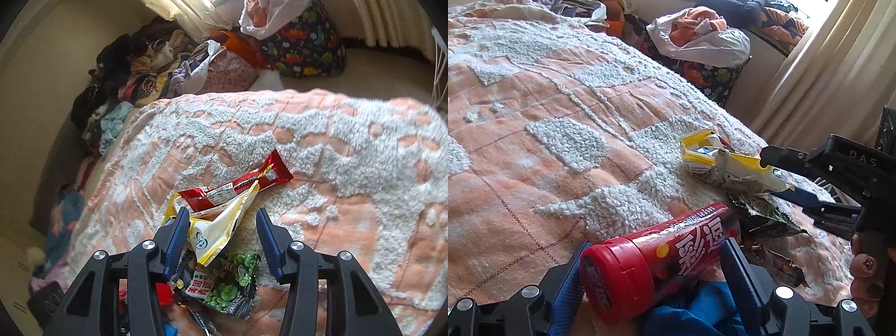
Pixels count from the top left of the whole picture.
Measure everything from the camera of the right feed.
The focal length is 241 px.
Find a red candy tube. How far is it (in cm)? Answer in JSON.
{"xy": [655, 263], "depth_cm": 9.3}
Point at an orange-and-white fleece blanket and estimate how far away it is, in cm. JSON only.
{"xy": [499, 127], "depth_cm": 13.5}
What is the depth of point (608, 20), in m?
1.13
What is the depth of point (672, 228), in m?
0.11
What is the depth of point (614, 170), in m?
0.16
